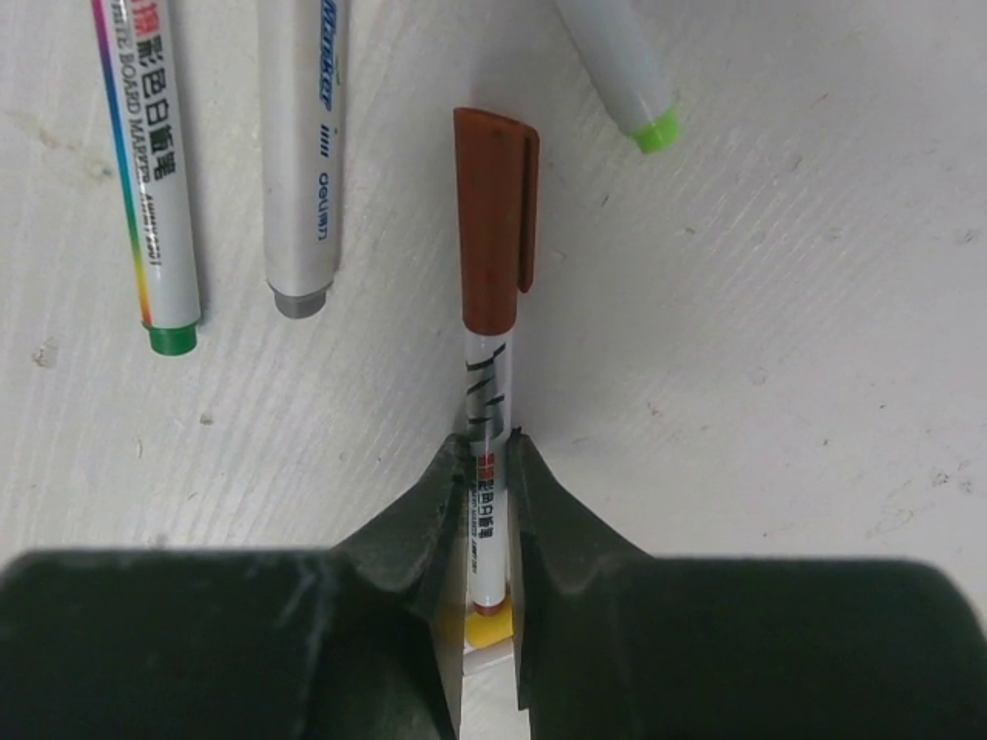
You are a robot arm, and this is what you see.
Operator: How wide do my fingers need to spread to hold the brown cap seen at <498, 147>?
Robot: roughly 1.4 cm
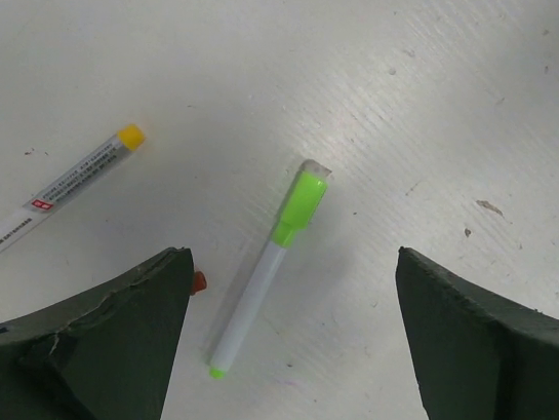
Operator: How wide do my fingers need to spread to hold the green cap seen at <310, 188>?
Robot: roughly 1.3 cm
